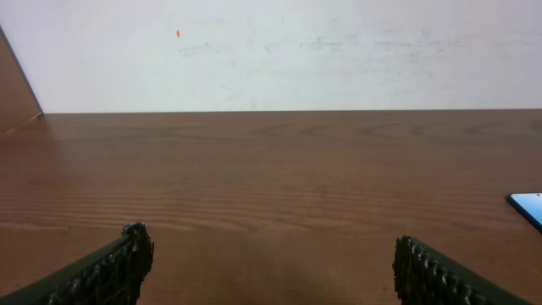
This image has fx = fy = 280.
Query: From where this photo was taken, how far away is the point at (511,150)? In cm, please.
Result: 47.1
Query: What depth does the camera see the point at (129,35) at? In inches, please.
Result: 21.5
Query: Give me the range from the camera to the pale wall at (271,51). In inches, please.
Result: 22.1
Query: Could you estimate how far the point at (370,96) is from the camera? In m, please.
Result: 0.606
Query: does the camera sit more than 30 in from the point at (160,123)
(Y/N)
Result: N
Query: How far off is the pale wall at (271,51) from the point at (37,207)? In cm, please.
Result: 46.1
